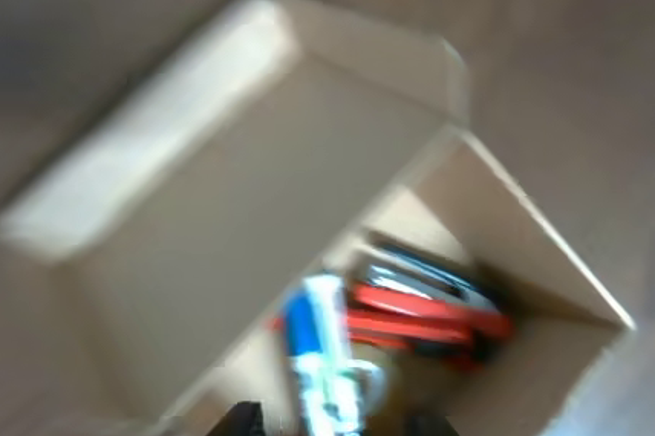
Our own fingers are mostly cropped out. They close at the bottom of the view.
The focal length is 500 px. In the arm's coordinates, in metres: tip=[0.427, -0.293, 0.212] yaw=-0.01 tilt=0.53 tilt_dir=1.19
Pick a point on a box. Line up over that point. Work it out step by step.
Box: pixel (286, 150)
Going straight down, the gripper lands at: (253, 317)
Offset right in the image ≈ 0.014 m
Offset up in the image ≈ 0.093 m
Image right, in the arm's axes = (cos(yaw), sin(yaw)) = (cos(-0.01), sin(-0.01)) = (1.000, -0.010)
Image up, in the arm's axes = (-sin(yaw), cos(yaw)) = (0.010, 1.000)
Move = offset right × image right + offset up × image up = 0.014 × (1.000, -0.010) + 0.093 × (0.010, 1.000) = (0.015, 0.093) m
New position = tip + move = (0.427, -0.293) + (0.015, 0.093) = (0.442, -0.200) m
Length of the move = √(0.015² + 0.093²) = 0.094 m
Lined up before moving (within 0.02 m)? 0.094 ≥ 0.02, so no
